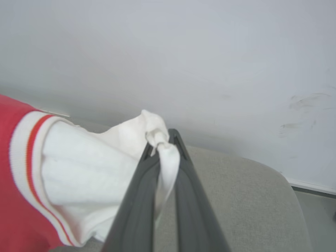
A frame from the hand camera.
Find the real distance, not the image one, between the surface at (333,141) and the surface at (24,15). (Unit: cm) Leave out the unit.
90.7
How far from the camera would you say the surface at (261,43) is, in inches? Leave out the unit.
13.8
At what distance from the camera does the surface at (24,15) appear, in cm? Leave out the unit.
34.6
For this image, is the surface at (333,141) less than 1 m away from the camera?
yes
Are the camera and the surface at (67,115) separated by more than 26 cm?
yes
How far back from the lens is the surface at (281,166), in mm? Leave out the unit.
666
